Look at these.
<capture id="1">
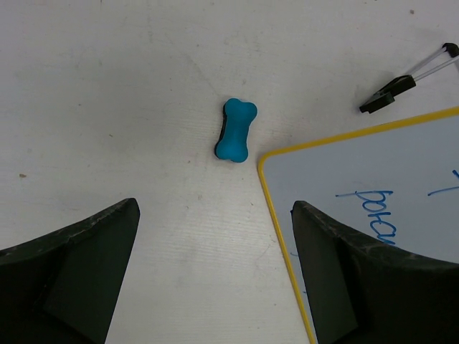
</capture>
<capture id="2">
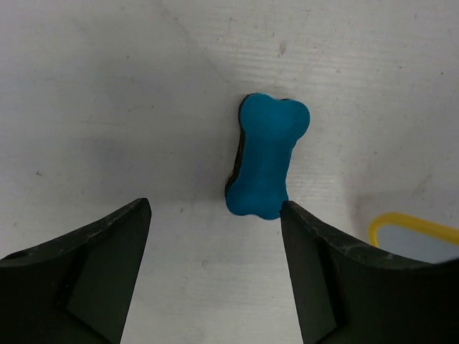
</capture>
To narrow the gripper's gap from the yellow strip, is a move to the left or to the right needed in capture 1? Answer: Right
